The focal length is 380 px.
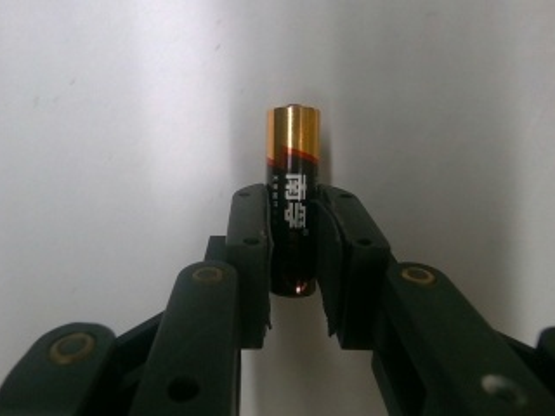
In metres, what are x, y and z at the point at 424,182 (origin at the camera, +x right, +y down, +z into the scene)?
(0.049, -0.008, 0.127)

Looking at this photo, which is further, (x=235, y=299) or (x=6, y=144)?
(x=6, y=144)

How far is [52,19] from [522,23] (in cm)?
14.9

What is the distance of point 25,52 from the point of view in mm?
112

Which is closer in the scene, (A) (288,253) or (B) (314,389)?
(A) (288,253)

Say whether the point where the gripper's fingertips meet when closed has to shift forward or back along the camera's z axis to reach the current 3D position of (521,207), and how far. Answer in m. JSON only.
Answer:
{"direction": "forward", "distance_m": 0.019}

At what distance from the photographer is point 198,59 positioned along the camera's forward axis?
117 millimetres

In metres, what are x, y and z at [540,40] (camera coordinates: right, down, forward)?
(0.086, -0.055, 0.126)

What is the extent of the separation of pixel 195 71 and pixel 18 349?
109 millimetres

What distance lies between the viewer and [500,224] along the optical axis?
131mm

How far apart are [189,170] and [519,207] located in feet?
0.366

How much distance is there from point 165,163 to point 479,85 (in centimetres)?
10.5

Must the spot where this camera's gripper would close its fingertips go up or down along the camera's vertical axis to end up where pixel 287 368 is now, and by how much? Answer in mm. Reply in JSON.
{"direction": "down", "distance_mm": 49}

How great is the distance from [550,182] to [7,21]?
0.600 feet

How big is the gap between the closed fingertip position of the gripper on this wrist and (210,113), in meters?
0.045

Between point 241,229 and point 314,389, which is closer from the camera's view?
point 241,229

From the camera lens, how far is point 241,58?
0.118m

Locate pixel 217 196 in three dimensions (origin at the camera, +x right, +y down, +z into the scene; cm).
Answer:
(-2.0, -0.4, 12.2)

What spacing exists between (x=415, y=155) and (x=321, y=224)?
0.059 metres

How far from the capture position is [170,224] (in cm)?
12.1

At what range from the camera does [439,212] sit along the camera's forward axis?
0.129 metres

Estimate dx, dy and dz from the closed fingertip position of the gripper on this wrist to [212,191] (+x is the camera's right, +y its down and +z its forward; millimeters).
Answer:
(-25, -12, 9)

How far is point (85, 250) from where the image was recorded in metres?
0.120

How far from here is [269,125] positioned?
0.280 feet

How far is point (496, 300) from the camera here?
134 millimetres
